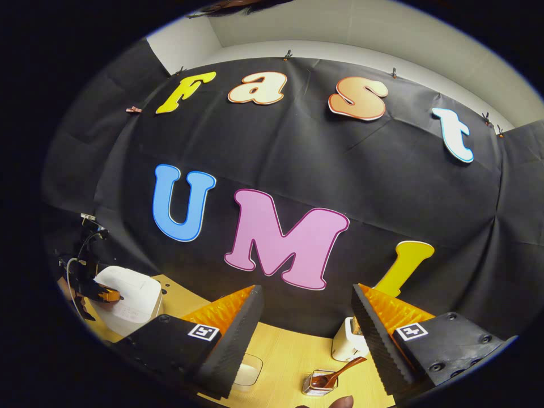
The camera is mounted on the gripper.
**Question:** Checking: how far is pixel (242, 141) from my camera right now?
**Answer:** Roughly 0.552m.

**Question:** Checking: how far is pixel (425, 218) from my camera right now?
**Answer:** Roughly 0.403m.

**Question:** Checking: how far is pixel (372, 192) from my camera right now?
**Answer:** Roughly 0.453m.

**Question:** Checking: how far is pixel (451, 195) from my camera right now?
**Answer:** Roughly 0.372m.

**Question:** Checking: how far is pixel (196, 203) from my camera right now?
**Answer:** Roughly 0.579m.

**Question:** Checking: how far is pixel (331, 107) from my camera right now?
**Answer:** Roughly 0.503m.

